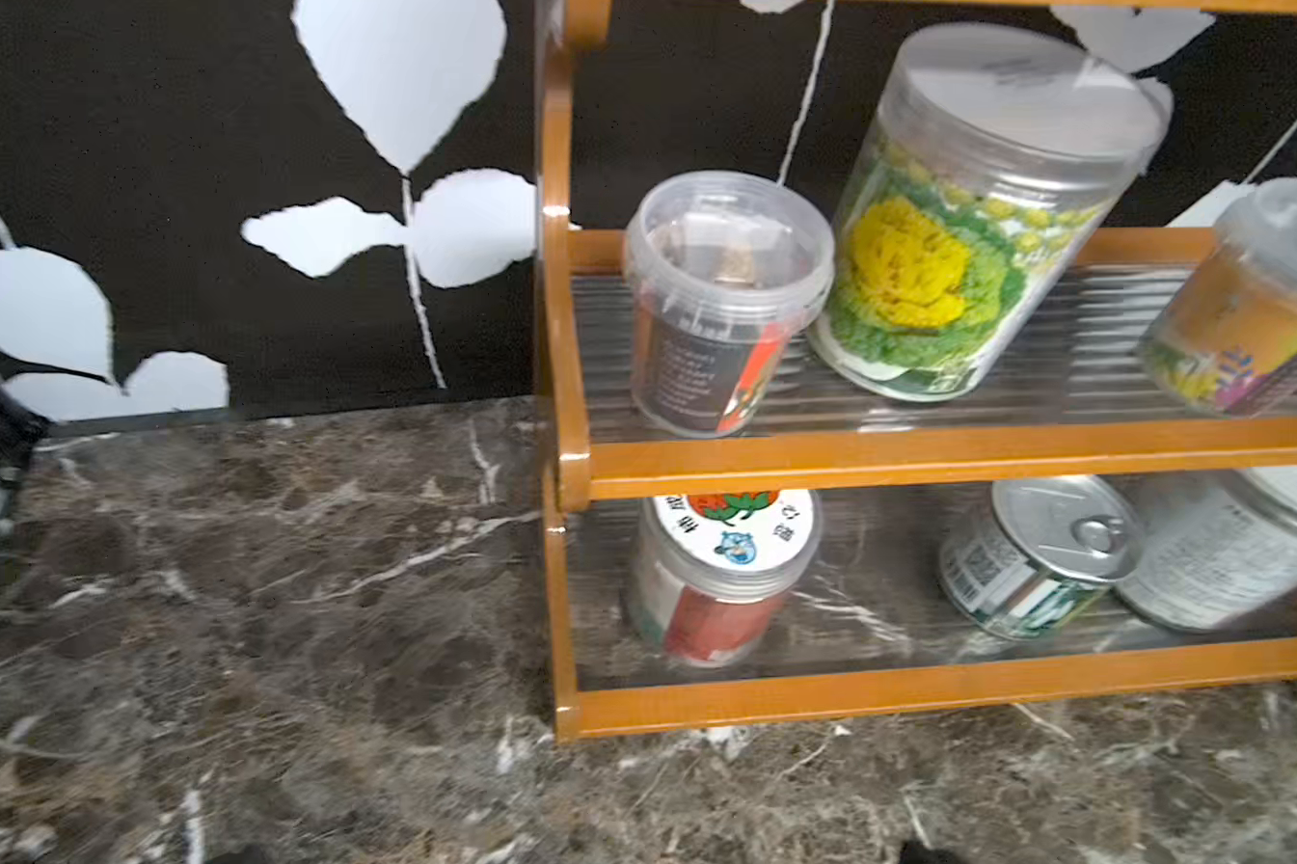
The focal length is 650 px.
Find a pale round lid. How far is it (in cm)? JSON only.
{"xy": [1019, 84], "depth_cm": 20.7}
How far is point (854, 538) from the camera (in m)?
0.415
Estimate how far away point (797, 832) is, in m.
0.320
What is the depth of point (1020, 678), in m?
0.348
